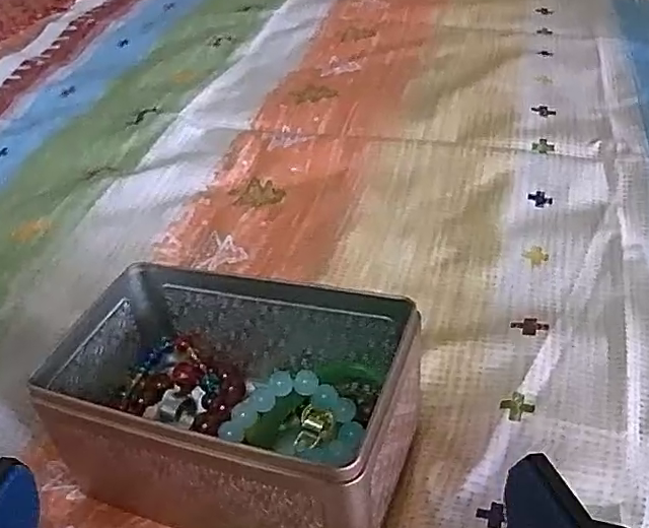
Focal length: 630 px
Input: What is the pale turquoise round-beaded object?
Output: It is a beaded bracelet.
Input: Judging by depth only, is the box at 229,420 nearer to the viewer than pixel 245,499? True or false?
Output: false
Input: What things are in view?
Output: An open metal tin, beaded jewelry including a turquoise bracelet and dark red beads, a colorful striped cloth, and two dark gripper tips are in view.
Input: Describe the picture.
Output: An open pinkish metal tin holding colorful beaded jewelry sits on a striped, patterned cloth, with the gripper's tips showing at the bottom corners.
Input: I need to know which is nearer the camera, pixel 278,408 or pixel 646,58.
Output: Pixel 278,408, it seems.
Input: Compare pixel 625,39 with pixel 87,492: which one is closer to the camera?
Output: I'd say pixel 87,492.
